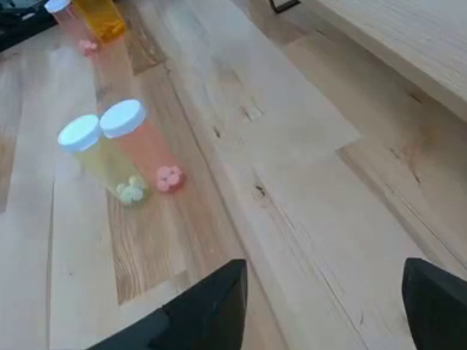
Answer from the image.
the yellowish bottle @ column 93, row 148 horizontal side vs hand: left
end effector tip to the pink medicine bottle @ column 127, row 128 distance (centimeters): 16.8
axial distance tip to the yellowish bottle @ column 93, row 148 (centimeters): 13.5
